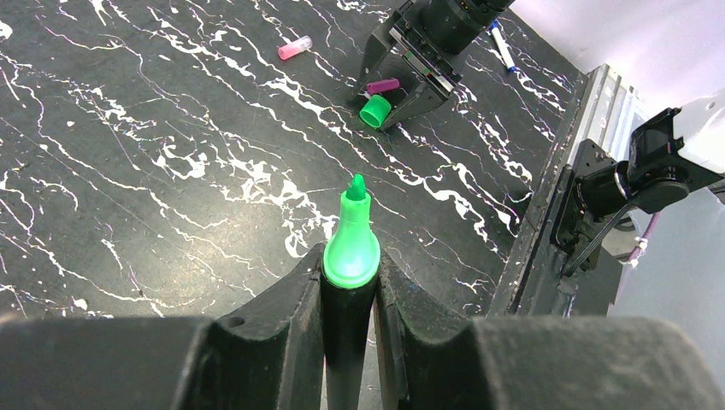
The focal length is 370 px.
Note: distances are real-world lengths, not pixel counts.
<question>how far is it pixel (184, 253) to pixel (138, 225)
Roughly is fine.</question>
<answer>~4cm</answer>
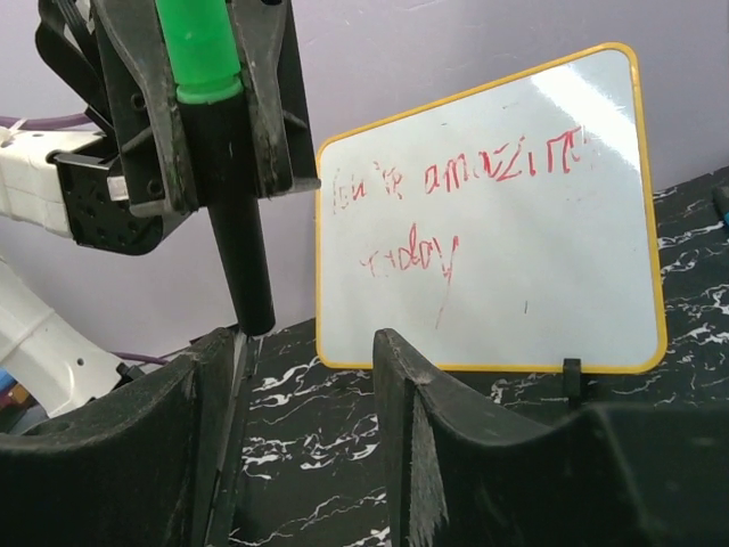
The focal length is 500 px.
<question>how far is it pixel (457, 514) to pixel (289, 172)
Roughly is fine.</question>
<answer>~8cm</answer>
